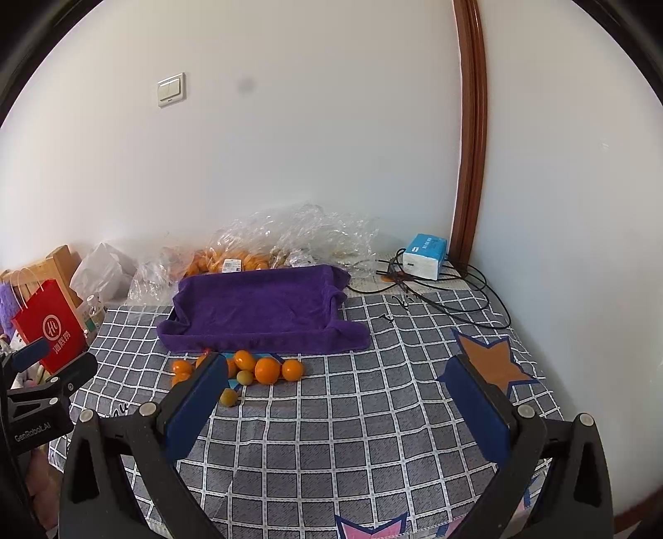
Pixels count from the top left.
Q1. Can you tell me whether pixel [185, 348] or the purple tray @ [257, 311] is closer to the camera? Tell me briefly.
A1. Pixel [185, 348], I think.

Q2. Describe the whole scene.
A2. Robot gripper arms reach over a table covered with a dark grey and white checked cloth, set against a plain white wall. On the table are a purple cloth-covered item and a group of small orange and greenish fruits, with clear plastic bags, a blue and white box and black cables towards the back. A red bag and other items sit at the left edge.

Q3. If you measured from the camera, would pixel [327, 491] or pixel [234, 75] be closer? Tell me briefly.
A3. Pretty sure it's pixel [327, 491].

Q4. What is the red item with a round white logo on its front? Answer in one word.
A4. Bag

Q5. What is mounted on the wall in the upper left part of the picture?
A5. A white light switch

